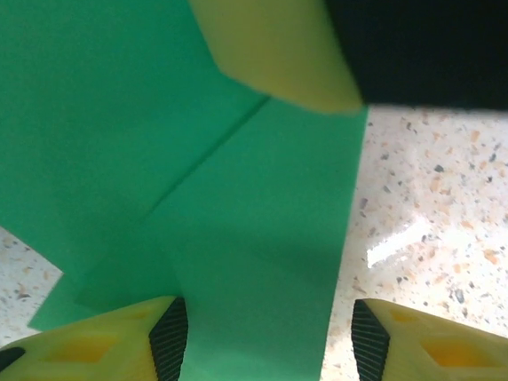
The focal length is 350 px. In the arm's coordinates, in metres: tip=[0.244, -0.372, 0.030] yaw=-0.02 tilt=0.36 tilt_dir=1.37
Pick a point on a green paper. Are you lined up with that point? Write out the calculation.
Green paper: at (156, 178)
Going straight down, the gripper lands at: (265, 286)
Offset right in the image ≈ -0.033 m
Offset up in the image ≈ 0.035 m
Image right, in the arm's axes = (cos(yaw), sin(yaw)) = (cos(-0.02), sin(-0.02)) = (1.000, -0.020)
Image up, in the arm's axes = (-sin(yaw), cos(yaw)) = (0.020, 1.000)
Move = offset right × image right + offset up × image up = -0.033 × (1.000, -0.020) + 0.035 × (0.020, 1.000) = (-0.032, 0.036) m
Target = tip + move = (0.244, -0.372) + (-0.032, 0.036) = (0.212, -0.336) m
Length of the move = √((-0.032)² + 0.036²) = 0.048 m
Lined up (within 0.02 m)? 0.048 ≥ 0.02, so no
